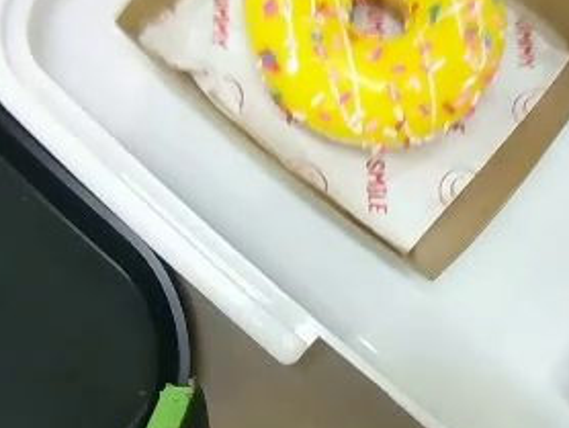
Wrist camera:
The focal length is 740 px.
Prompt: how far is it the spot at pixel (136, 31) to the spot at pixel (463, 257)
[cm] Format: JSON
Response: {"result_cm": 14.3}

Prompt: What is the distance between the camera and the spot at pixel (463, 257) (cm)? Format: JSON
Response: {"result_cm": 26.2}

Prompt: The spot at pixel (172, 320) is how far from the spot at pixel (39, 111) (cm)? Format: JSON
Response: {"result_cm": 8.6}

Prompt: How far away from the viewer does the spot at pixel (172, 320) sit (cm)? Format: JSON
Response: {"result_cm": 25.3}

